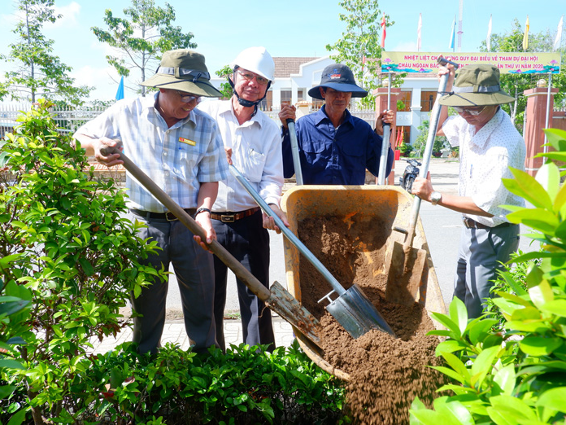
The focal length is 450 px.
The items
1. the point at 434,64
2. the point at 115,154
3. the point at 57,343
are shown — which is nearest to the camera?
the point at 57,343

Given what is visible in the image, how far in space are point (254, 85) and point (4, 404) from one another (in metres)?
2.33

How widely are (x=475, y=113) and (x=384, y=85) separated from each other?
56.0ft

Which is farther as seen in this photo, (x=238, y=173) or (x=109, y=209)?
(x=238, y=173)

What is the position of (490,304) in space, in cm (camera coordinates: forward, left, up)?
(242, -114, -50)

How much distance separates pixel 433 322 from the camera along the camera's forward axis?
7.83 feet

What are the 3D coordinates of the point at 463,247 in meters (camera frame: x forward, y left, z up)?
(2.99, -1.22, -0.23)

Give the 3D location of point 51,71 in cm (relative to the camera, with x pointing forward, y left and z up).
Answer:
(1620, 826, 504)

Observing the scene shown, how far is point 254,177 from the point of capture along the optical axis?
3262mm

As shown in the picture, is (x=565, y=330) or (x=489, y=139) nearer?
(x=565, y=330)

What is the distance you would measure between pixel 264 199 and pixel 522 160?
1669mm

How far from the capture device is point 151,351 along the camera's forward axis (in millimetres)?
2706

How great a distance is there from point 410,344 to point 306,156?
74.5 inches

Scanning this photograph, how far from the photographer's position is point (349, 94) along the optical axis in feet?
11.3

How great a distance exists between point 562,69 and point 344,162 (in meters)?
29.2

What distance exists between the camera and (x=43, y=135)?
80.6 inches

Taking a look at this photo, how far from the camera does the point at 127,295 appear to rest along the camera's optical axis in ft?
7.01

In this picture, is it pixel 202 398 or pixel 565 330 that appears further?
pixel 202 398

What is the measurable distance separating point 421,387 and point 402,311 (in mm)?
780

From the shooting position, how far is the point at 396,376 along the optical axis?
1938mm

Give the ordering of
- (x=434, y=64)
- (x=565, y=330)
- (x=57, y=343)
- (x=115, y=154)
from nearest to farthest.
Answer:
(x=565, y=330) → (x=57, y=343) → (x=115, y=154) → (x=434, y=64)

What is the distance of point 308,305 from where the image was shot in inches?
106

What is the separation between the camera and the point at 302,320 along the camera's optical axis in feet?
7.48
